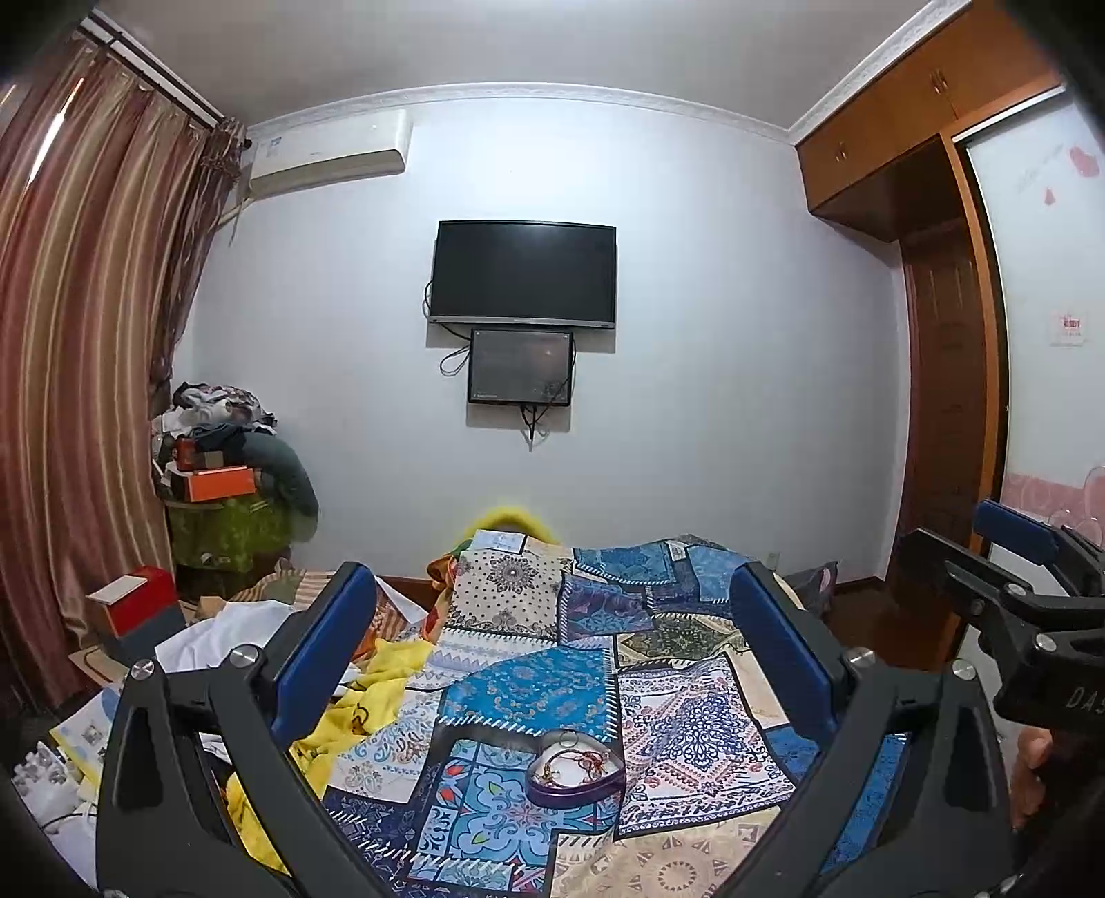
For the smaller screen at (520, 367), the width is 39.2 cm.
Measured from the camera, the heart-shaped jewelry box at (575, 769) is 34.5 cm away.
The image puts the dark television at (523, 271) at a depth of 157.1 cm.
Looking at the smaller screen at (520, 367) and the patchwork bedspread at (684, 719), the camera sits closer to the patchwork bedspread.
